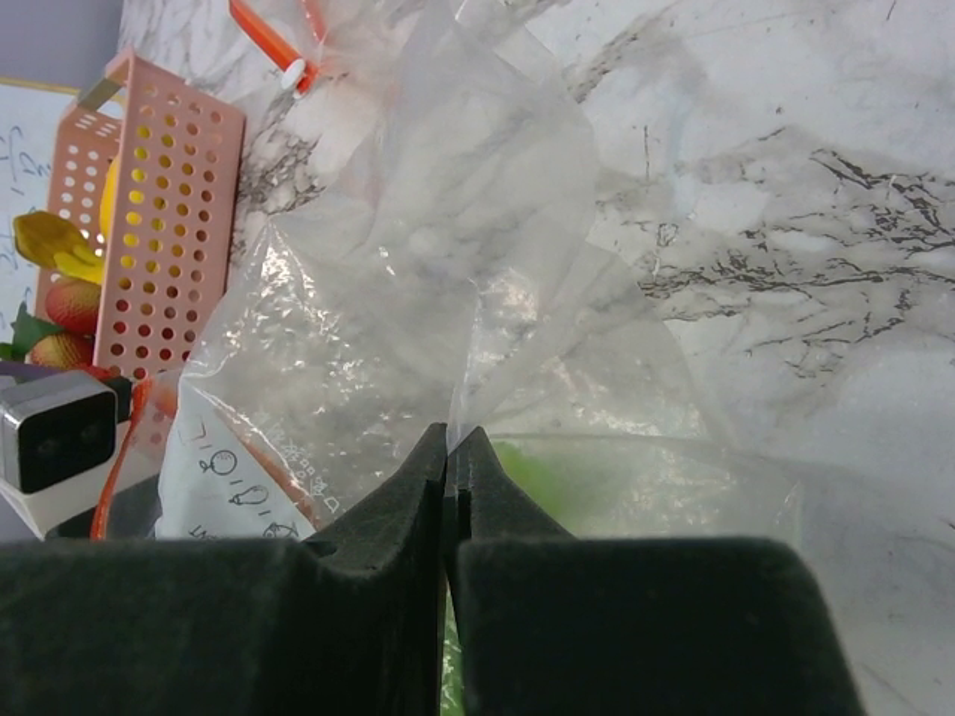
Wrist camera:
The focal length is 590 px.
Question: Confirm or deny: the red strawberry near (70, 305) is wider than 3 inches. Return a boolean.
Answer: false

